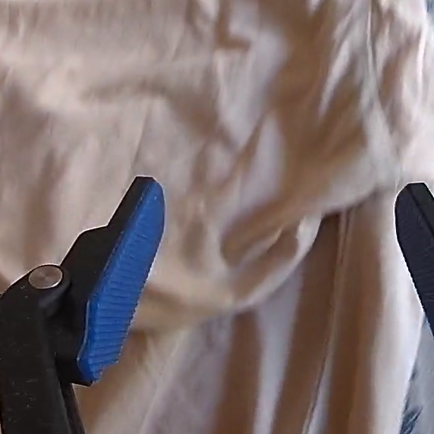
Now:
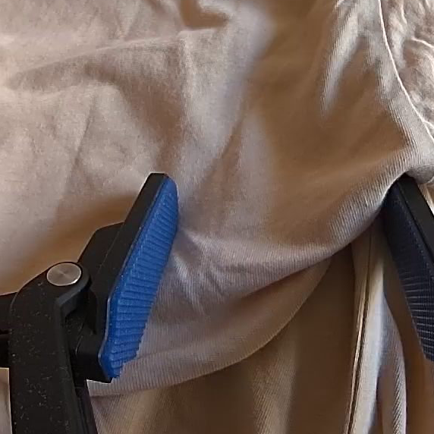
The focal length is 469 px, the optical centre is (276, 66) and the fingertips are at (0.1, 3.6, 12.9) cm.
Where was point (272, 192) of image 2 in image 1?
[278, 181]
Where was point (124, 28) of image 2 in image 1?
[170, 50]
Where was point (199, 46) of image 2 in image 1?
[228, 66]
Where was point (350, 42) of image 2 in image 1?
[342, 64]
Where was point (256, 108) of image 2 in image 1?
[272, 115]
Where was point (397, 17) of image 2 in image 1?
[383, 40]
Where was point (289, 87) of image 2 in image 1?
[297, 99]
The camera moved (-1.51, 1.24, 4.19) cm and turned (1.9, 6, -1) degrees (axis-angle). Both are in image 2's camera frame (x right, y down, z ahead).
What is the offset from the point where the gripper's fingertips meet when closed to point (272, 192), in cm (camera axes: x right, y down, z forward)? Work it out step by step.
Same point in image 1: (278, 181)
Lens distortion: small
With the camera's turn undone = (278, 181) rotated by (-1.9, -6, 1) degrees = (226, 198)
Disparity in x = 226 - 272 = -46 px
Pixels from centre = 226 - 276 = -50 px
Depth = (focal length × move right - pixels from centre × move ahead) / disparity = (469 × (-1.51) - (-50) × 4.19) / (-46) = (-708.19 - (-209.5)) / (-46) = -498.69 / (-46) = 10.8 cm
Right of the camera = (x - centre x) × depth / focal length = (272 - 276) × 10.8 / 469 = -0.1 cm
Down from the camera = (y - centre y) × depth / focal length = (192 - 66) × 10.8 / 469 = 2.9 cm
From the fingertips = (right, down, depth) - fingertips = (-0.1, 2.9, 10.8) - (0.1, 3.6, 12.9) = (-0.2, -0.7, -2.1) cm
If I closed now, would that point be between the fingertips? maybe
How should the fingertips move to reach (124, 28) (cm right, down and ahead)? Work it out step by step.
Same point in image 1: (170, 50)
Lens distortion: small
With the camera's turn undone = (170, 50) rotated by (-1.9, -6, 1) degrees = (117, 63)
Disparity in y = 63 - 28 = 35 px
Pixels from centre = 63 - 66 = -3 px
Depth = (focal length × move down - pixels from centre × move ahead) / disparity = (469 × 1.24 - (-3) × 4.19) / 35 = (581.56 - (-12.57)) / 35 = 594.13 / 35 = 17.0 cm
Right of the camera ≈ -5.7 cm
Down from the camera ≈ -1.4 cm
From the fingertips = (right, down, depth) - fingertips = (-5.7, -1.4, 17.0) - (0.1, 3.6, 12.9) = (-5.8, -5.0, 4.1) cm
If I closed now, would that point be between the fingertips? no
